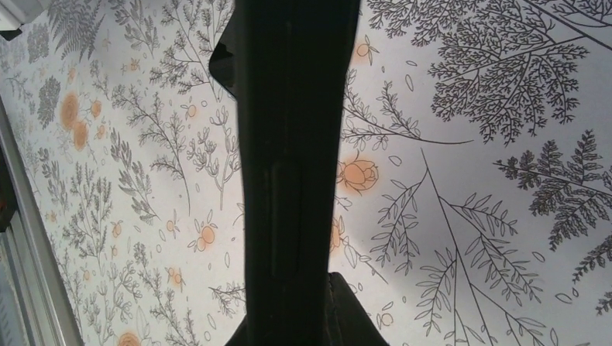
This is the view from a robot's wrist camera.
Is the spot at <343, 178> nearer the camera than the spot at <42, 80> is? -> yes
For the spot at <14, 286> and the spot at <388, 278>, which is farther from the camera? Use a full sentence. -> For the spot at <14, 286> versus the spot at <388, 278>, the deeper object is the spot at <14, 286>.
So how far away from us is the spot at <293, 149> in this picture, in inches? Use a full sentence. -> In camera coordinates, the spot at <293, 149> has a depth of 1.8 inches.
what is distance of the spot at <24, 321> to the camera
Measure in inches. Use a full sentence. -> From the lens, the spot at <24, 321> is about 14.6 inches away.
